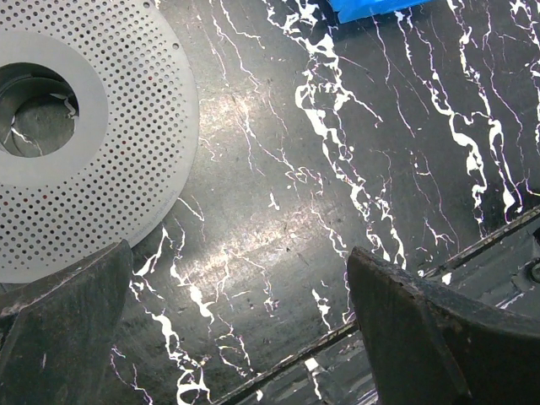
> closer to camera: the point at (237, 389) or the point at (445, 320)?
That's the point at (445, 320).
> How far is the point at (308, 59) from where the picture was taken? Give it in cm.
33.1 centimeters.
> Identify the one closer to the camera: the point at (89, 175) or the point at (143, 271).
The point at (89, 175) is closest.
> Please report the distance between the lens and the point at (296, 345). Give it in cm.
Depth: 32.5 centimeters.
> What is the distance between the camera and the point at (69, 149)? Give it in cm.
Approximately 20.5 centimeters.
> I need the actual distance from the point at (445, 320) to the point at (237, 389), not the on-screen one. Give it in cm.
I get 27.1 centimeters.
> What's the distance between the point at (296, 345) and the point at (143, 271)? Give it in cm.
It comes to 15.0 centimeters.
